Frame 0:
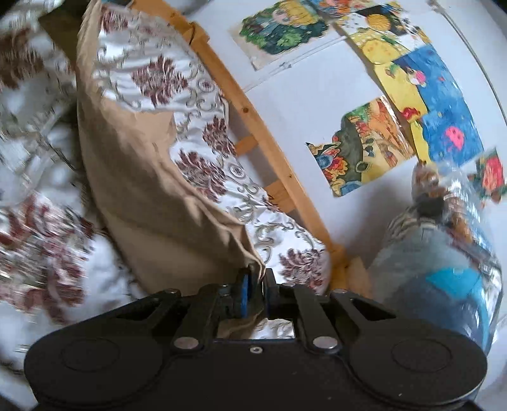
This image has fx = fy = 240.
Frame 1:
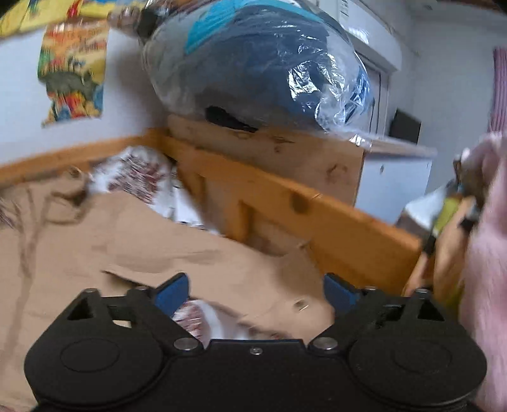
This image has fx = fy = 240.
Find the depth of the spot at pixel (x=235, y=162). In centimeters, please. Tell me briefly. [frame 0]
About 81.3 cm.

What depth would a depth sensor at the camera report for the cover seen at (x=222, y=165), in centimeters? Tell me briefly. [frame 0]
74.0 cm or so.

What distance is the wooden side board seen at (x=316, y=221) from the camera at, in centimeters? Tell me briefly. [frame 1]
Maybe 24.6 cm.

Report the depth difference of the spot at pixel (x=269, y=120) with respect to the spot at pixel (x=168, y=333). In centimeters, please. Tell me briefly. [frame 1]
The spot at pixel (x=269, y=120) sits 20.6 cm further back.

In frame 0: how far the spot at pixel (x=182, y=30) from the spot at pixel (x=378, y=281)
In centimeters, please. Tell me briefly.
About 113.5 cm, straight-line.

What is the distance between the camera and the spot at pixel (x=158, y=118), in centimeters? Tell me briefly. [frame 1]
The spot at pixel (x=158, y=118) sits about 77.4 cm away.

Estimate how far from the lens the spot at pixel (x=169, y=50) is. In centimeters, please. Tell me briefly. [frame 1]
I'd say 36.8 cm.

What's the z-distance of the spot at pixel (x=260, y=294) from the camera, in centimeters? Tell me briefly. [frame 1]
Roughly 29.0 cm from the viewpoint.

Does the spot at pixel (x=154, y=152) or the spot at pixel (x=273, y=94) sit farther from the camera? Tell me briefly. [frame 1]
My answer is the spot at pixel (x=154, y=152).

